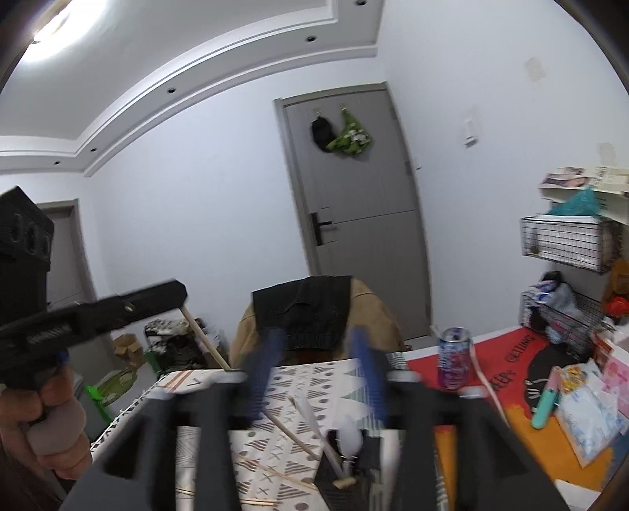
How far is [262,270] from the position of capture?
1.804 meters

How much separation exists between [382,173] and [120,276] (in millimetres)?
2667

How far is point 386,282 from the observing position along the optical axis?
1.753 meters

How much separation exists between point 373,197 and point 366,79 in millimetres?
983

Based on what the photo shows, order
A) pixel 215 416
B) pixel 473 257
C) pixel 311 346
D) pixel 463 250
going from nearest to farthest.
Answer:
pixel 215 416 → pixel 311 346 → pixel 473 257 → pixel 463 250

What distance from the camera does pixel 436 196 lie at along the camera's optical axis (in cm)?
127.3

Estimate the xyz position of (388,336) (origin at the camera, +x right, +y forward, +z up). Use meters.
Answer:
(0.201, 0.612, -0.179)

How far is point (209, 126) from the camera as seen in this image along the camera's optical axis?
158.1cm

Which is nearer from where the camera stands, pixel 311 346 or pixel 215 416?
pixel 215 416

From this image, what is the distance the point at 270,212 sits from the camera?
170.4 centimetres

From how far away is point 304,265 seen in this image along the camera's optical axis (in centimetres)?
177.1

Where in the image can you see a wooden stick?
(293, 436)

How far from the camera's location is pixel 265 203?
169.2cm

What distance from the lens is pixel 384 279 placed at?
5.743ft

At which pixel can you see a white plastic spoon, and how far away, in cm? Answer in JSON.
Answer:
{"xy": [348, 432], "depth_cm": 20.0}

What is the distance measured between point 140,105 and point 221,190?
1.208 metres

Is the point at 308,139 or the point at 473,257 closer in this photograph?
the point at 473,257

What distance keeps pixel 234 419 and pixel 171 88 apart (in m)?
2.280

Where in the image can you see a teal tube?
(545, 405)

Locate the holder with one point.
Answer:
(335,497)

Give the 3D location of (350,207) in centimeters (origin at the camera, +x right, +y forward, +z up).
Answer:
(25.1, 165.3, 43.8)

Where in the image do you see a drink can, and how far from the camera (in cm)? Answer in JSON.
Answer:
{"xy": [454, 357], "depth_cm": 35.2}
